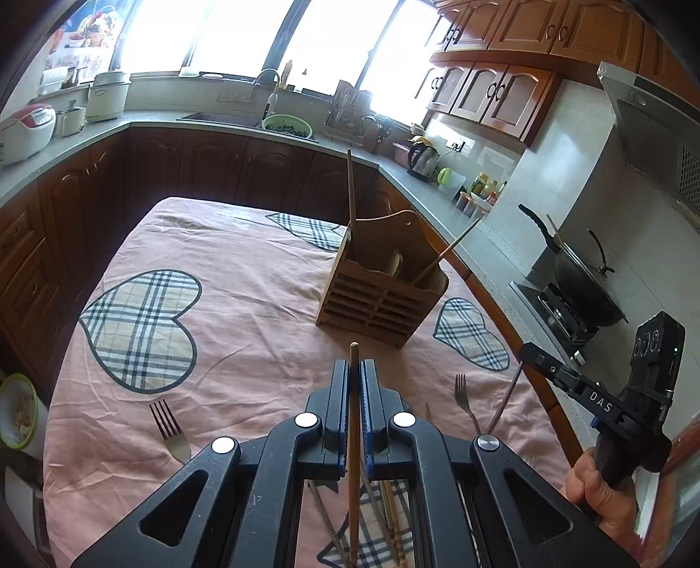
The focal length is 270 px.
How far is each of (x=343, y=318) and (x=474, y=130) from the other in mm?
1606

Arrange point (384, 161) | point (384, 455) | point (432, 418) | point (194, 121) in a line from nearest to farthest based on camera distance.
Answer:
point (384, 455)
point (432, 418)
point (194, 121)
point (384, 161)

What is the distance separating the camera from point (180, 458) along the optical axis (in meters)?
0.183

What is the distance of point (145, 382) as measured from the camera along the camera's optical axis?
0.710ft

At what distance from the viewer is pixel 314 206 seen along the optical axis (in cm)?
146.1

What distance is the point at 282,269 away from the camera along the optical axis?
17.66 inches

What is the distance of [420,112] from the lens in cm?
179.0

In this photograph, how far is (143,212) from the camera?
114.4 cm

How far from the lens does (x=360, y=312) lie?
14.85 inches

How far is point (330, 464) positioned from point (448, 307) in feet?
1.792

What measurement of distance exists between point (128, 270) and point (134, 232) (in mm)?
119

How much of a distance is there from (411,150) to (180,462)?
5.662 ft

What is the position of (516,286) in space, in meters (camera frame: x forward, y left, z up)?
(0.686, -0.476, 0.035)

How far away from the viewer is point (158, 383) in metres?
0.223

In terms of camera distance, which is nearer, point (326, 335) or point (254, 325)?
point (254, 325)

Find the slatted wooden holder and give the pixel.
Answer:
(380, 296)

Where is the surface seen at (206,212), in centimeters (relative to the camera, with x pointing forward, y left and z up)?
(49.2, 31.3, 18.4)

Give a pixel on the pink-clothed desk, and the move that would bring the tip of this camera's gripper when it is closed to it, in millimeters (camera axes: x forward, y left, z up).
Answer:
(245, 270), offset (281, 176, 81)

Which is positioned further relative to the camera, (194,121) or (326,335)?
(194,121)
